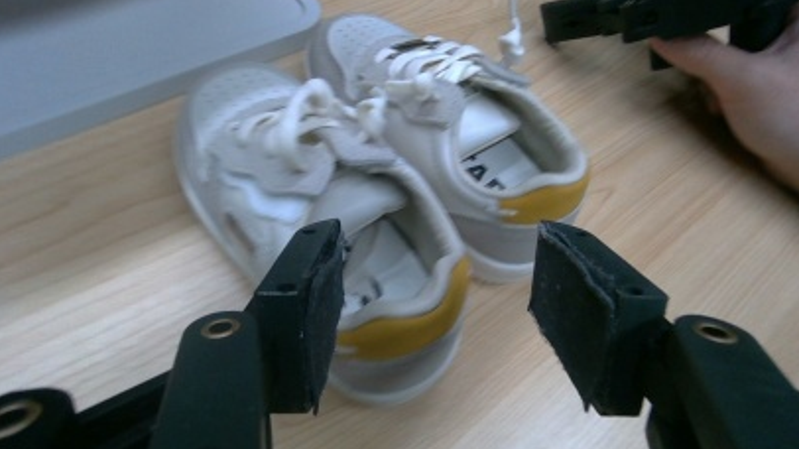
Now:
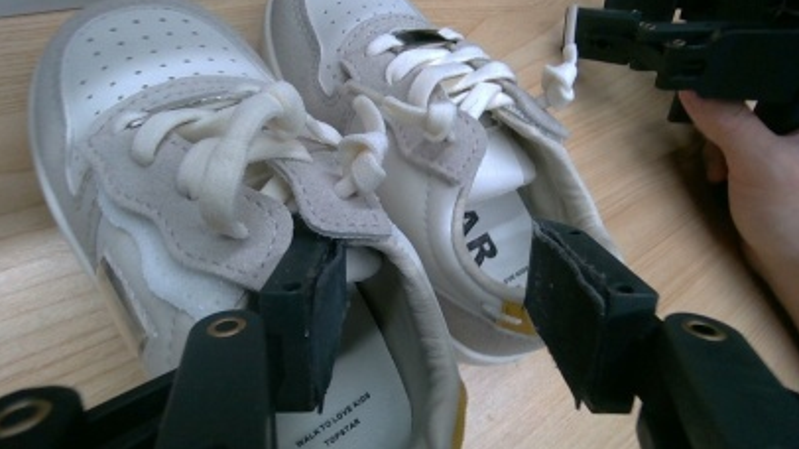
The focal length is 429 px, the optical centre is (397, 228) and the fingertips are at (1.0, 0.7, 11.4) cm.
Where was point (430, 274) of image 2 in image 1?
[439, 194]
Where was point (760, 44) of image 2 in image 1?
out of view
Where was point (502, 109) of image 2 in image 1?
[475, 75]
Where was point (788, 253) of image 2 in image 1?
[796, 150]
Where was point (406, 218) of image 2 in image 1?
[417, 160]
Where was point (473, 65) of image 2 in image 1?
[450, 53]
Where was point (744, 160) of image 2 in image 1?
[724, 80]
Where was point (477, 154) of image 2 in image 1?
[458, 104]
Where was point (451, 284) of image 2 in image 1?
[458, 200]
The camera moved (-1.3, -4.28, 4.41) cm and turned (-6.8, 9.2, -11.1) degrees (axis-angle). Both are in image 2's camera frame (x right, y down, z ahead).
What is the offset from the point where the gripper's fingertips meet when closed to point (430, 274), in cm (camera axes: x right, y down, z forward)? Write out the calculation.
Same point in image 1: (439, 194)
Lens distortion: small
With the camera's turn undone = (439, 194) rotated by (6.8, -9.2, 11.1) degrees = (381, 145)
Shift in y = 145 - 274 = -129 px
Pixels from centre = 145 - 228 = -83 px
Depth = (focal length * move down - pixels from centre * move ahead) / shift = (429 * (-4.28) - (-83) * 4.41) / (-129) = (-1836.12 - (-366.03)) / (-129) = -1470.09 / (-129) = 11.4 cm
Right of the camera = (x - centre x) * depth / focal length = (430 - 397) * 11.4 / 429 = 0.9 cm
Down from the camera = (y - centre y) * depth / focal length = (274 - 228) * 11.4 / 429 = 1.2 cm
From the fingertips = (right, down, depth) - fingertips = (0.9, 1.2, 11.4) - (1.0, 0.7, 11.4) = (-0.1, 0.5, 0.0) cm
If I closed now, would that point be between the fingertips? yes
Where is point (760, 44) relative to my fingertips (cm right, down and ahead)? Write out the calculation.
Same point in image 1: out of view, so can't triangulate
Depth: about 17.6 cm
Right of the camera: about 15.0 cm
Down from the camera: about -7.7 cm
From the fingertips = (right, down, depth) - fingertips = (15.0, -7.7, 17.6) - (1.0, 0.7, 11.4) = (14.0, -8.4, 6.2) cm
If I closed now, would that point be between the fingertips? no
